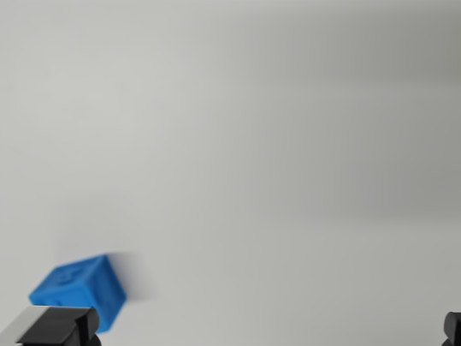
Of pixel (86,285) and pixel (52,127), pixel (86,285) is higher.
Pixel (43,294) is 2.3 in above the table.
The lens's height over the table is 14.9 in.
